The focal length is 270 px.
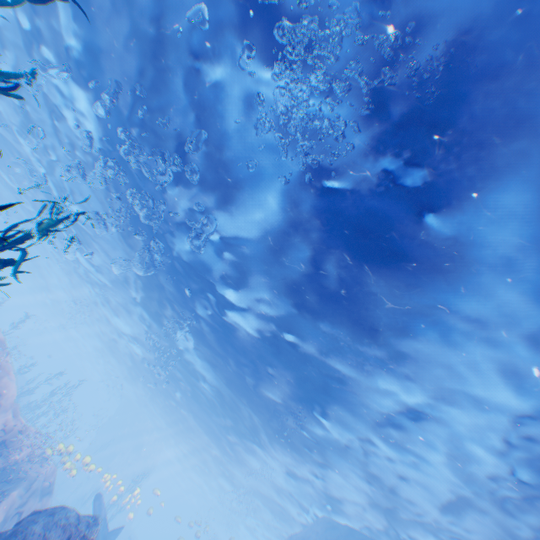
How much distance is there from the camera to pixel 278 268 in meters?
10.1

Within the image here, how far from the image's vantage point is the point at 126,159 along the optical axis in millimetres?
12430

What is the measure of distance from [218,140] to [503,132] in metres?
7.37

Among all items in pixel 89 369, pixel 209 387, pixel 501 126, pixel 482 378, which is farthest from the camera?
pixel 89 369

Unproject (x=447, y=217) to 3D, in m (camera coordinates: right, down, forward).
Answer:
(4.04, -1.20, 6.14)

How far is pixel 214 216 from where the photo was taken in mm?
10797

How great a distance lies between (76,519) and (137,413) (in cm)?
4428

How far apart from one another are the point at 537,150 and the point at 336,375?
9.31 meters

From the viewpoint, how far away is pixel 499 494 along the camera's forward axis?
9133mm

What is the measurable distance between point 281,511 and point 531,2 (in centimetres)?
3458

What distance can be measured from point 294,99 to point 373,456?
14.7 metres

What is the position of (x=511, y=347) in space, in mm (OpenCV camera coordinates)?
(5980, 1910, 6680)

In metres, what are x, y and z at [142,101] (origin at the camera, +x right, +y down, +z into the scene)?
(-4.76, -6.27, 10.06)

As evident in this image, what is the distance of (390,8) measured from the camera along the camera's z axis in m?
5.07

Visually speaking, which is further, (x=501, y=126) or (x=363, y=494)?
(x=363, y=494)

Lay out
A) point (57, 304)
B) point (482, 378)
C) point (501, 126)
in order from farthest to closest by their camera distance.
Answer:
point (57, 304), point (482, 378), point (501, 126)

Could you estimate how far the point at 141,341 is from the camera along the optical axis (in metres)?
25.4

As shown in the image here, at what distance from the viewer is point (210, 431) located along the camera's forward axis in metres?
26.5

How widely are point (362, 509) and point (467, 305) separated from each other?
1562 cm

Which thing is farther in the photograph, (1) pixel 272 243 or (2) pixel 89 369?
(2) pixel 89 369

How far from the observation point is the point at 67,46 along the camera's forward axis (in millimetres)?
11039

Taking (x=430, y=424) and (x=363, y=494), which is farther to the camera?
(x=363, y=494)

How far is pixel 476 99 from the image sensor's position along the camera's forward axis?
498 cm
